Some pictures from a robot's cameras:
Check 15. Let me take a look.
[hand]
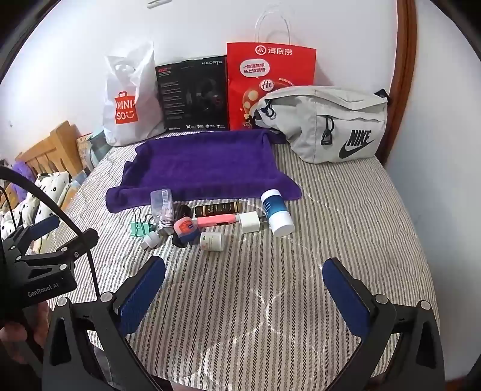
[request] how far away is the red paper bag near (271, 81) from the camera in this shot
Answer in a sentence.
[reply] I'd estimate 38.7 centimeters.
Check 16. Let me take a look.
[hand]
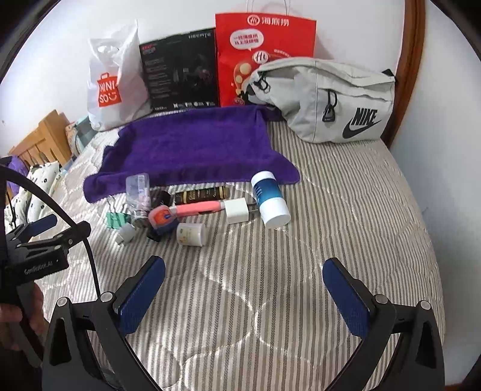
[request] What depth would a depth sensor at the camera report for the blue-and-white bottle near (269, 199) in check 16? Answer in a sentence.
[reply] I'd estimate 23.3 centimeters.
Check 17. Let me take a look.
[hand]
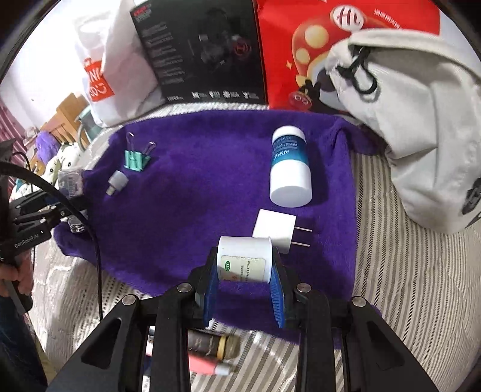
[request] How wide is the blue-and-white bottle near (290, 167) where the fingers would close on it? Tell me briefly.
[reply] Roughly 3.3 centimeters.
